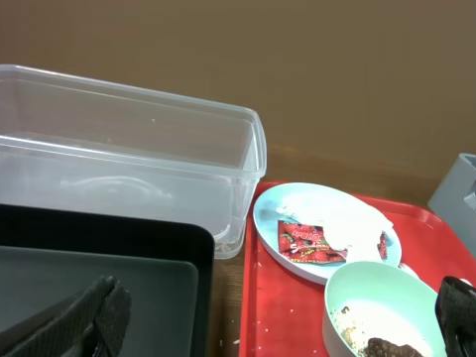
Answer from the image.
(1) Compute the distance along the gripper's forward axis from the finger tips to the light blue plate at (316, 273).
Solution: 193 mm forward.
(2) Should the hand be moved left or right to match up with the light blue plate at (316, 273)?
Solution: Right, as far as I can tell.
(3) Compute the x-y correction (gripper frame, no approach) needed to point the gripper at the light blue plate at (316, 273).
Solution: Shift 36 mm right and 168 mm down.
